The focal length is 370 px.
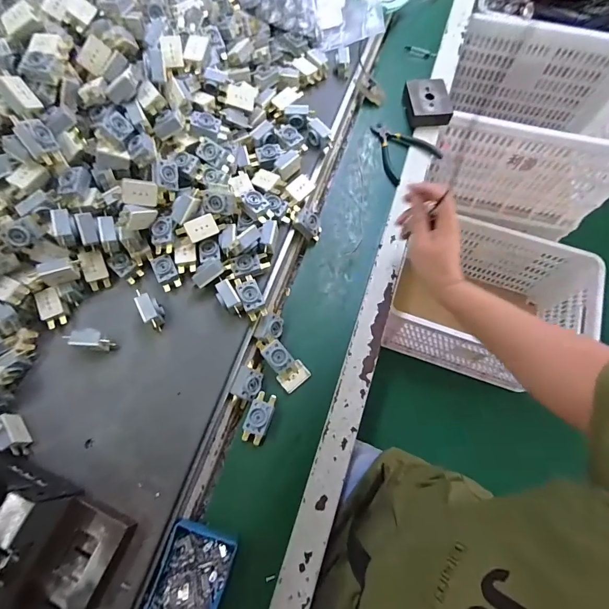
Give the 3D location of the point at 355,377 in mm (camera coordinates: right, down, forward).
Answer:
(65, 94, 467)

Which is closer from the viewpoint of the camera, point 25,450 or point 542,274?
point 25,450

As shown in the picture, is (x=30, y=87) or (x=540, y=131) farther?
(x=540, y=131)

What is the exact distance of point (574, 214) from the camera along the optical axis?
0.977m

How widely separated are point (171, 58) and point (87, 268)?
0.299m

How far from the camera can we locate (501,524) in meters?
0.281

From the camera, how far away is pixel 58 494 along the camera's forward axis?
13.77 inches

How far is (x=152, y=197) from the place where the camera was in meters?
0.453

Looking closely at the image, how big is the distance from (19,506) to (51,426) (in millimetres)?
118

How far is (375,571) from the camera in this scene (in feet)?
1.224

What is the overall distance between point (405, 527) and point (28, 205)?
1.893ft

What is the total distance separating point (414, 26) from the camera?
69.1cm

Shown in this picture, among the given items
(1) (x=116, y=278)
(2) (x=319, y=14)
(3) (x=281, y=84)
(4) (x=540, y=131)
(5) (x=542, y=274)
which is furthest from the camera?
(5) (x=542, y=274)

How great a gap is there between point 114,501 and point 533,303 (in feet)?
4.199

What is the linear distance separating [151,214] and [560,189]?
38.13 inches

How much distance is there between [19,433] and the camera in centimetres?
40.3

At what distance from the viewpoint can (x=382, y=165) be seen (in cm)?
58.8

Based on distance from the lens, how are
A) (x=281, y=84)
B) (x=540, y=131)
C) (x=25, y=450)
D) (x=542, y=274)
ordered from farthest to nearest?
(x=542, y=274), (x=540, y=131), (x=281, y=84), (x=25, y=450)

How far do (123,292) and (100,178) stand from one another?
0.475 feet

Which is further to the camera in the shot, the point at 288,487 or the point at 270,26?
the point at 270,26

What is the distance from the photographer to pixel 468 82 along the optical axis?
1034mm

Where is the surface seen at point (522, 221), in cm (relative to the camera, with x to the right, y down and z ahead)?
(61.8, -23.6, 103.5)

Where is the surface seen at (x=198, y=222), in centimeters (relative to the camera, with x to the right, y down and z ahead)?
(-13.5, -10.5, 46.8)
